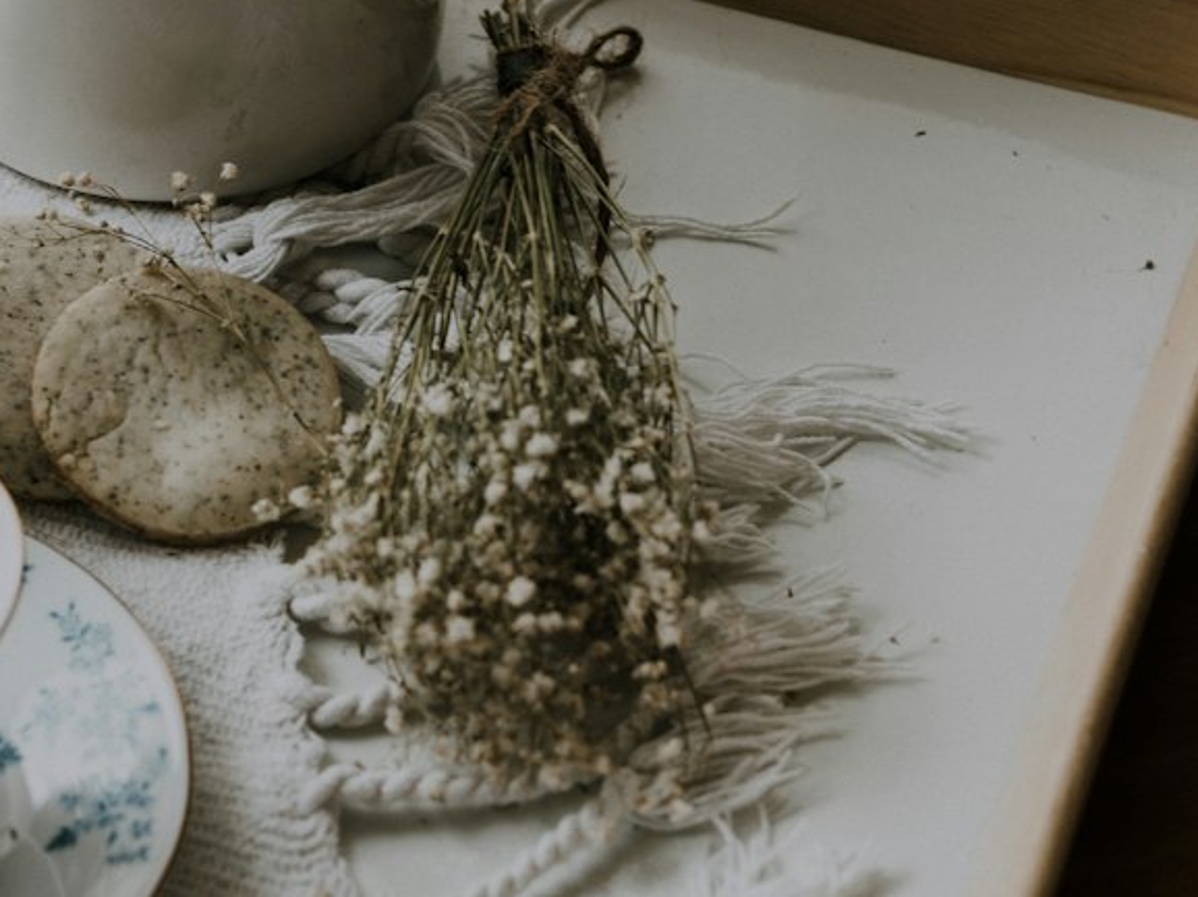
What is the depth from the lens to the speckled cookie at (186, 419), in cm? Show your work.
Edge pixels: (31, 400), (341, 400)
Actual size parallel to the image plane ≈ 8.9 cm
Size in pixels = 341 - 31 = 310 px
Focal length ≈ 3030 px
Depth = focal length × actual size / size in pixels = 3030 × 8.9 / 310 = 87.0 cm
